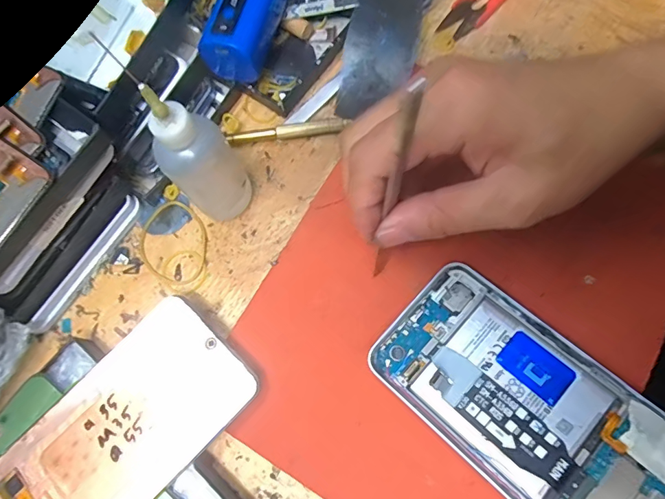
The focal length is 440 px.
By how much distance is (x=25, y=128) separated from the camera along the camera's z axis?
8.69 inches

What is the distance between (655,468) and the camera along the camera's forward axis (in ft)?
0.655

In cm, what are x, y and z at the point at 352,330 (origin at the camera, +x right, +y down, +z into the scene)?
(1.1, 4.6, 25.3)

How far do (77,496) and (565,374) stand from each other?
249 millimetres

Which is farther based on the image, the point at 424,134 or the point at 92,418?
the point at 92,418

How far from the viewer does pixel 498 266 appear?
0.253 meters

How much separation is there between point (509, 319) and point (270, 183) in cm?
16.3

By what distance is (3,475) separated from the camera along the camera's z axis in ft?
0.742

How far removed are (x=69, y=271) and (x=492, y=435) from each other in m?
0.251

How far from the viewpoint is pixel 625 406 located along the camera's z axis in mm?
211

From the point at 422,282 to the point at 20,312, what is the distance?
22.9cm

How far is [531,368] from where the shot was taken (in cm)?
22.2

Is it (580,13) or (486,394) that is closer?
(486,394)

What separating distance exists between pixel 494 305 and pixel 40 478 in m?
0.251

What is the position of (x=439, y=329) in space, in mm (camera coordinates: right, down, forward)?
(57, 43, 237)

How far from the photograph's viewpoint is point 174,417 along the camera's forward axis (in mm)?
231

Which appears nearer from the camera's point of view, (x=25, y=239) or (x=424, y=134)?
(x=424, y=134)

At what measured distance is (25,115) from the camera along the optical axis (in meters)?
0.223

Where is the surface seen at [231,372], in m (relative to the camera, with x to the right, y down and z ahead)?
(-0.054, 0.065, 0.236)

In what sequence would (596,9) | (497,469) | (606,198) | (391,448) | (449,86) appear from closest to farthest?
(449,86)
(497,469)
(391,448)
(606,198)
(596,9)

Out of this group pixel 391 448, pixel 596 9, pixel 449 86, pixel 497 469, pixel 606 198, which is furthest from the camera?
pixel 596 9

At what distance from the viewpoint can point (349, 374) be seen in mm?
244

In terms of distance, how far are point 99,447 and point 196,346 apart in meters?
0.068
